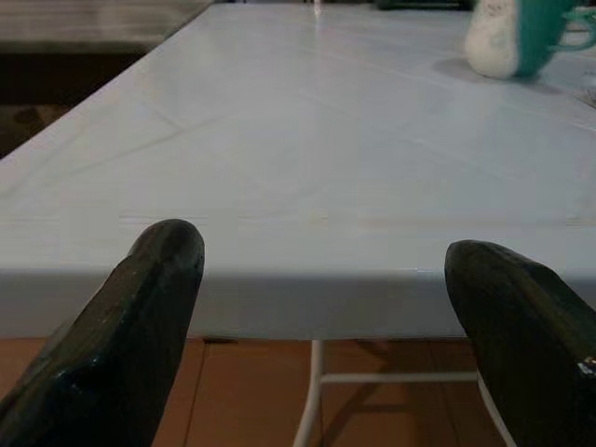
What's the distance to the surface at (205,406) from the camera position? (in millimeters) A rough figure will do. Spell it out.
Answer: Eight hundred thirty-three millimetres.
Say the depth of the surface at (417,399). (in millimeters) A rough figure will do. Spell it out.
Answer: Eight hundred forty-eight millimetres.
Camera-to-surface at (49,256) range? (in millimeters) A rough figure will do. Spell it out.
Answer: One hundred forty-one millimetres.
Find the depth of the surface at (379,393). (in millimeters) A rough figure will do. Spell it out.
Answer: Eight hundred fifty-nine millimetres.
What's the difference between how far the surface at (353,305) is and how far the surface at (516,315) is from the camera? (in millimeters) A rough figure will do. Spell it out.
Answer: Seventy-four millimetres.
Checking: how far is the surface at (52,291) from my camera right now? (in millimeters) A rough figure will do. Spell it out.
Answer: One hundred thirty-nine millimetres.
